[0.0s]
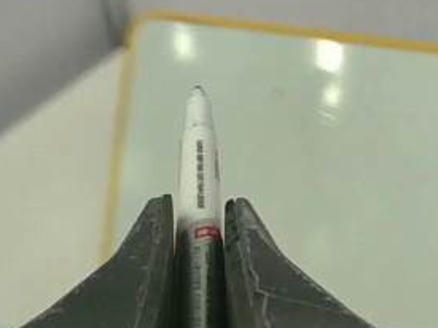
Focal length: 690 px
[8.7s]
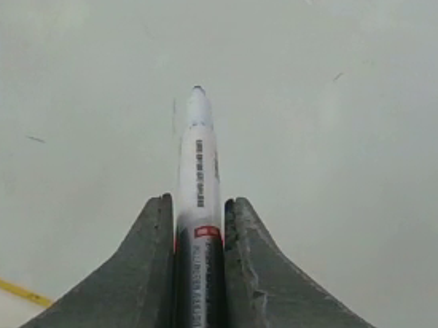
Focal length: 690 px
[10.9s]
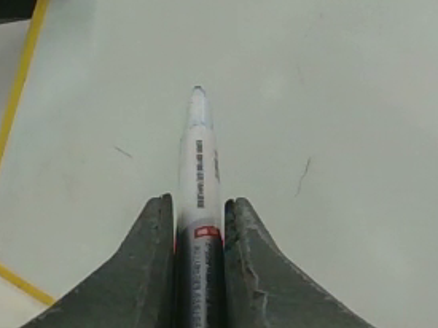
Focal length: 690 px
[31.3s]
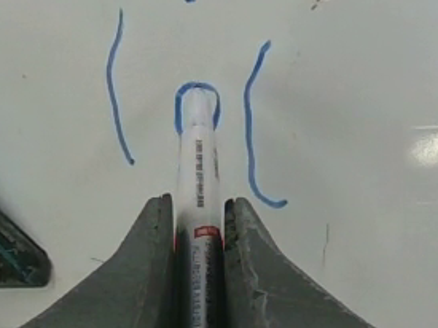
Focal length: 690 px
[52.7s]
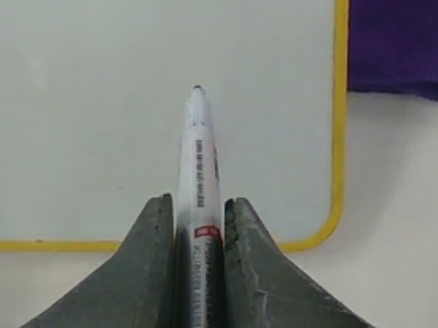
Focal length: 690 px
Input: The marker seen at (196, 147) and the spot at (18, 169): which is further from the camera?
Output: the spot at (18, 169)
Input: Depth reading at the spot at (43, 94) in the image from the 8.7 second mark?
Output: about 0.382 metres
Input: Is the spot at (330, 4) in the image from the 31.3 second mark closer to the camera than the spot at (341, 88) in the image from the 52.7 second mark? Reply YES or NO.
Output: YES
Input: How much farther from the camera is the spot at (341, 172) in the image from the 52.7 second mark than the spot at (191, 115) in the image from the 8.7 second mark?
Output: 0.130 metres
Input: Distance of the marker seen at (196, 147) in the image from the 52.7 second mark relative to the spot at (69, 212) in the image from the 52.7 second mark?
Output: about 0.187 metres
